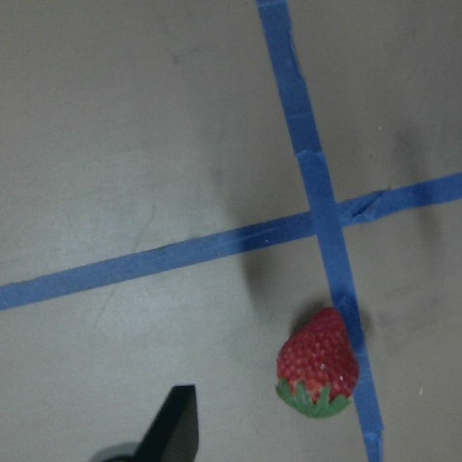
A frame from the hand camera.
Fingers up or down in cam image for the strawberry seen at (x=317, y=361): up
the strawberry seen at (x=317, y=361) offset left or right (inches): left by 0.2
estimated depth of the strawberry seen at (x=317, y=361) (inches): 6.3
